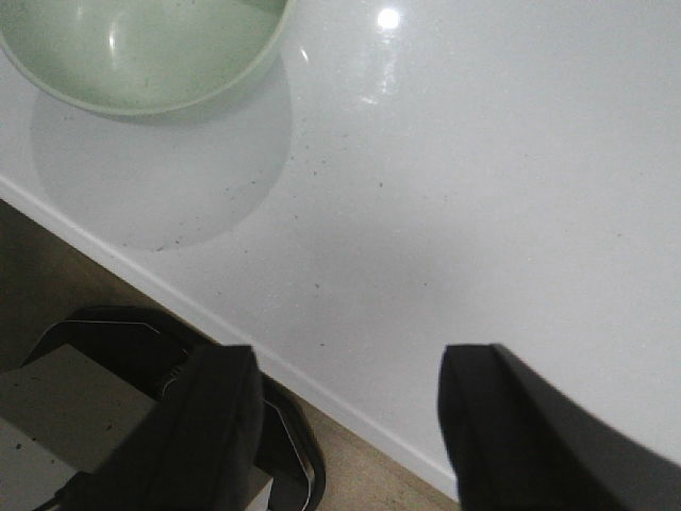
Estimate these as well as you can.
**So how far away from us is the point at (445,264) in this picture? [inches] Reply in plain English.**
The distance from the camera to the point at (445,264) is 10.6 in.

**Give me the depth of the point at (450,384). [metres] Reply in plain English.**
The camera is separated from the point at (450,384) by 0.102 m.

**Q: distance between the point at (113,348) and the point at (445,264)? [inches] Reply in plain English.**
In the real scene, the point at (113,348) and the point at (445,264) are separated by 32.9 in, point to point.

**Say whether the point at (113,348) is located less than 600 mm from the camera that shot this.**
no

